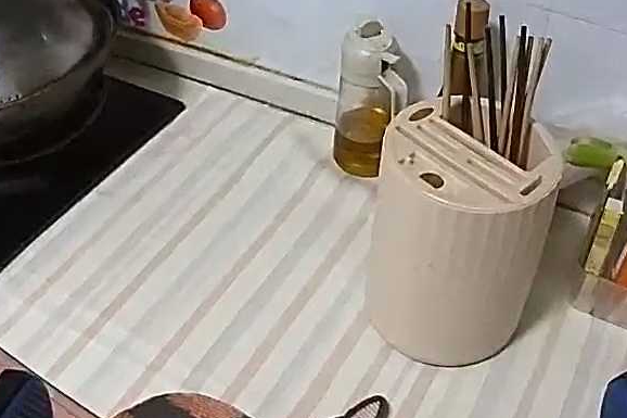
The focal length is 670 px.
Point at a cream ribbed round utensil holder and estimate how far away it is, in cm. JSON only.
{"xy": [459, 223], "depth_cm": 48.2}
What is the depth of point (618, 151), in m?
0.625
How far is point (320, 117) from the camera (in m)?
0.875
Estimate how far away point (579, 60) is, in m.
0.651
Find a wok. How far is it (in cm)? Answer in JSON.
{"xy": [1, 72], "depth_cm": 71.5}
